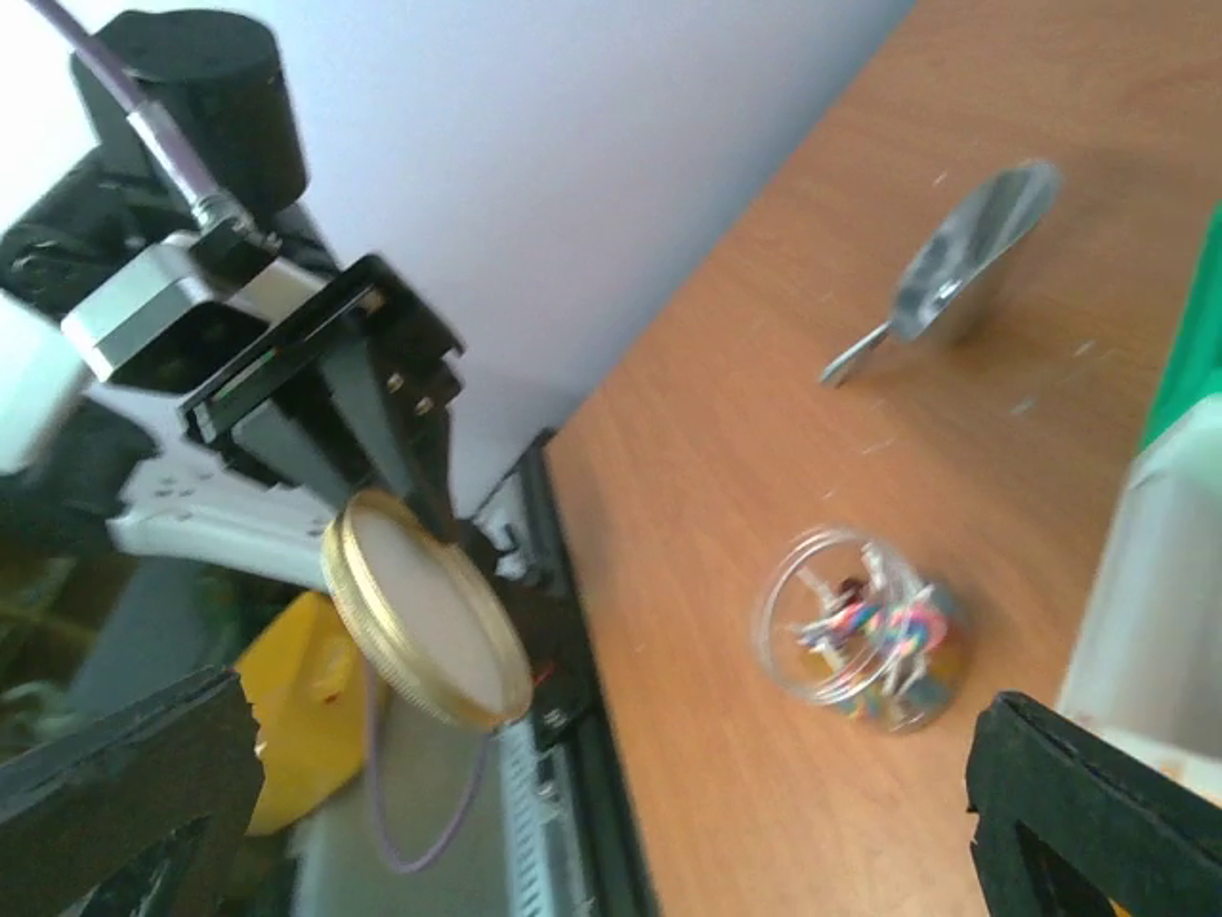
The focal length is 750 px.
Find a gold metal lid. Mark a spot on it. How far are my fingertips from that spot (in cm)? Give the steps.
Where the fingertips would meet: at (620, 722), depth ≈ 9.5 cm
Gold metal lid: at (426, 619), depth ≈ 21.4 cm
Ahead = object depth - fingertip depth = 21.4 - 9.5 = 11.9 cm
Right of the fingertips ≈ -5.4 cm
Down from the fingertips ≈ 1.3 cm
Distance = sqrt(ahead^2 + right^2 + down^2) = sqrt(11.9^2 + (-5.4)^2 + 1.3^2) = 13.1 cm
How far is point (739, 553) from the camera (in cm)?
50.0
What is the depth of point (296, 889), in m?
0.794
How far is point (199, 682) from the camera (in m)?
0.085
